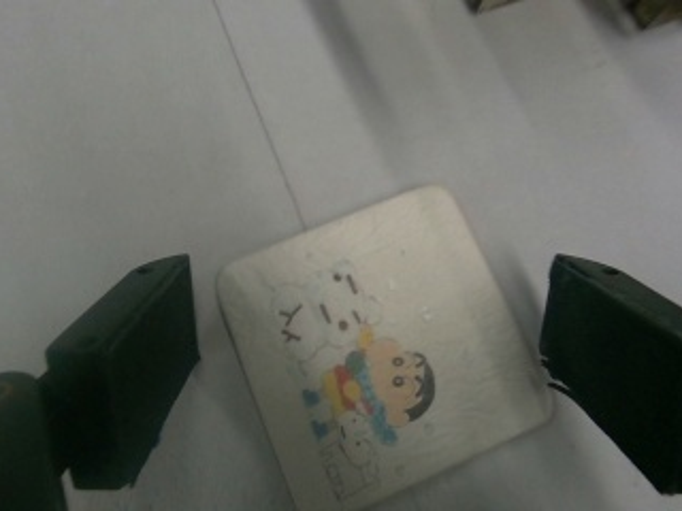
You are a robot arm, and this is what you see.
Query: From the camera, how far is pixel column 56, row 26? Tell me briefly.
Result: It's roughly 11.9cm from the lens.
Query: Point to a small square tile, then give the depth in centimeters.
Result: column 388, row 352, 9.9cm
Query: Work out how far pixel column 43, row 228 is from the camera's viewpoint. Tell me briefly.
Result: Roughly 10.8cm.
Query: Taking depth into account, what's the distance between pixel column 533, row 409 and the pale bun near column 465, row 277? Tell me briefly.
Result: I don't see a pale bun.
